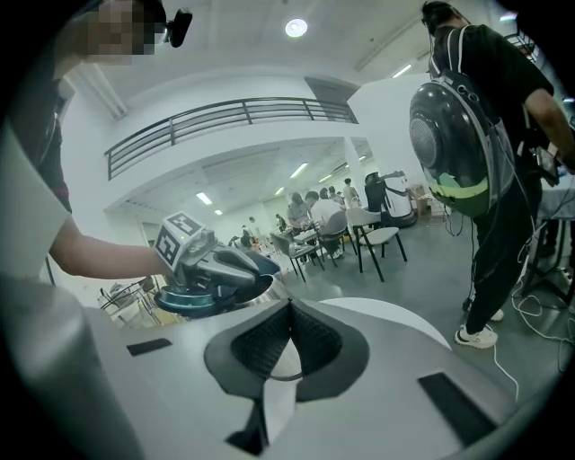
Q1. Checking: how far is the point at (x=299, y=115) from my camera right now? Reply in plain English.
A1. That's 2.91 m.

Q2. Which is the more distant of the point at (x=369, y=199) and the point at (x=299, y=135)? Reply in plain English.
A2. The point at (x=299, y=135) is the farther one.

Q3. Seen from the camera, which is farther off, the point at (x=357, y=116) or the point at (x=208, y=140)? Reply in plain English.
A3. I think the point at (x=357, y=116).

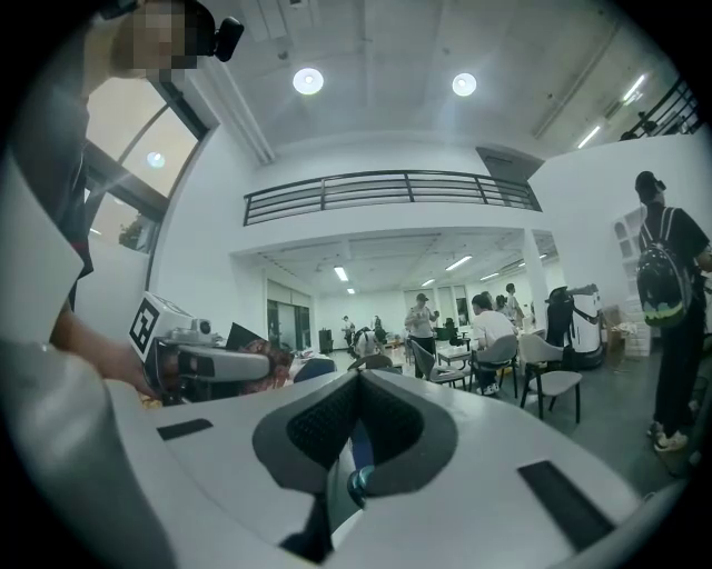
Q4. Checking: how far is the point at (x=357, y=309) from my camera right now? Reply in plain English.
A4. That's 6.31 m.

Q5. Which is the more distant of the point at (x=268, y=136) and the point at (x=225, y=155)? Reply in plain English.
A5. The point at (x=268, y=136) is the farther one.

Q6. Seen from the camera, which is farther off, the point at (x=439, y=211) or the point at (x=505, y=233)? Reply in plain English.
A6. I think the point at (x=505, y=233).

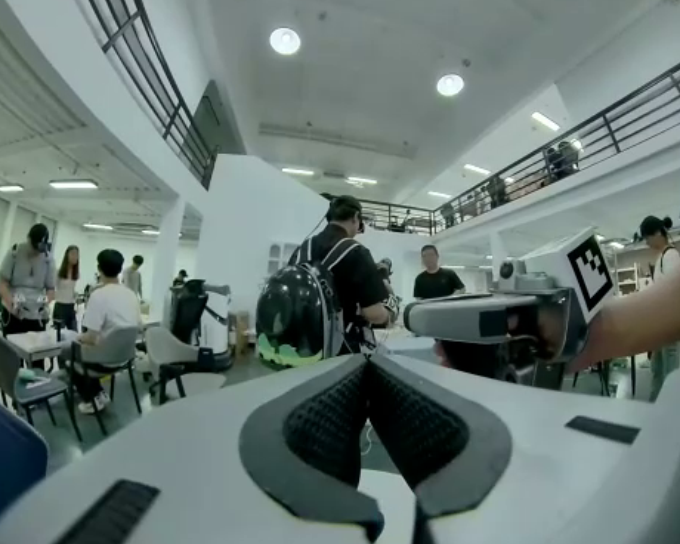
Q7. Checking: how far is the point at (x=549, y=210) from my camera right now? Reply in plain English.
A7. That's 2.96 m.

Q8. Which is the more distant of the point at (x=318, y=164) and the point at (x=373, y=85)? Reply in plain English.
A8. The point at (x=318, y=164) is the farther one.

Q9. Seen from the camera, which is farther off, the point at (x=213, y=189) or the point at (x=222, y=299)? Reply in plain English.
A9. I think the point at (x=213, y=189).

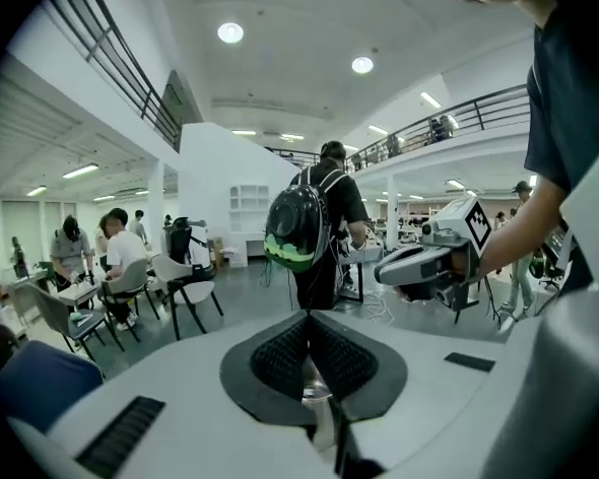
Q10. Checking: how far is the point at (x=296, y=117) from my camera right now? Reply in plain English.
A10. That's 6.59 m.

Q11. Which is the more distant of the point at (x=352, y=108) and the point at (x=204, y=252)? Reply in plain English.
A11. The point at (x=352, y=108) is the farther one.

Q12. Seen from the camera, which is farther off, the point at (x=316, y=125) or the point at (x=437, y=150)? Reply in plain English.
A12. I think the point at (x=316, y=125).

